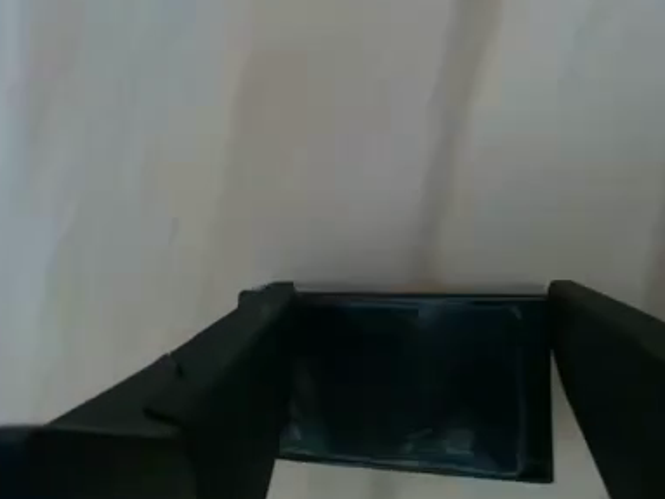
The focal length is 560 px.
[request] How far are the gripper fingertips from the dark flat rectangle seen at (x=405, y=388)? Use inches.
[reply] roughly 0.7 in
